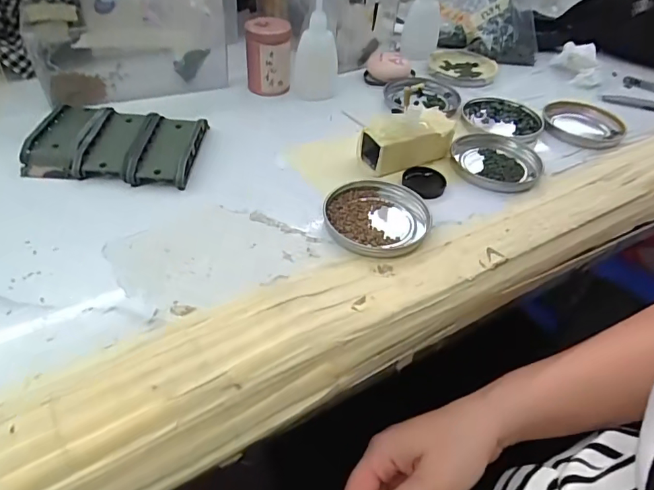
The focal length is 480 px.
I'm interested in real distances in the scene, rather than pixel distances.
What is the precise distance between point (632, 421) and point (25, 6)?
0.63 m

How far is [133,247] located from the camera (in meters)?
0.33

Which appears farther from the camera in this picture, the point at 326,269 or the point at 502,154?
the point at 502,154

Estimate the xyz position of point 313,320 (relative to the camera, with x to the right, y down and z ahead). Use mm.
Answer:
(-8, 45, 289)

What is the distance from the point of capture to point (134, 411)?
9.46 inches

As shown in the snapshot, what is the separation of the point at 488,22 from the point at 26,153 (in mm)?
533

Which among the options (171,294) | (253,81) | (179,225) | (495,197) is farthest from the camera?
(253,81)

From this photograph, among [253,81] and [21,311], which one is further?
[253,81]

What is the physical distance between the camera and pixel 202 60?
0.50m

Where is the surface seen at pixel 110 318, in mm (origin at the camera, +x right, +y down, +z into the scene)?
(-129, 44, 288)

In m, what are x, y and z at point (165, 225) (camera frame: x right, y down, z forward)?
(-0.116, -0.014, 0.347)

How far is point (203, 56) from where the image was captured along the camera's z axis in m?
0.50

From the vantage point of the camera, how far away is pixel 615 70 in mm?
597

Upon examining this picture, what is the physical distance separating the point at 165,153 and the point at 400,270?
8.28 inches

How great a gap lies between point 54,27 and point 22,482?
435 mm

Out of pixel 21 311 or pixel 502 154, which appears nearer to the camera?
pixel 21 311

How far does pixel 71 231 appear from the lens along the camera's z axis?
1.106 feet

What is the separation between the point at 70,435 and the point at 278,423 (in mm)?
102

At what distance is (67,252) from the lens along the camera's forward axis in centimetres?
32.4

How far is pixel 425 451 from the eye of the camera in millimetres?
323

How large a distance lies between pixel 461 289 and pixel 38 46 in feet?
1.54

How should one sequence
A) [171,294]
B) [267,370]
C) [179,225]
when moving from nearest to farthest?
[267,370], [171,294], [179,225]

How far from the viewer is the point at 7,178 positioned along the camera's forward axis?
38.2 cm
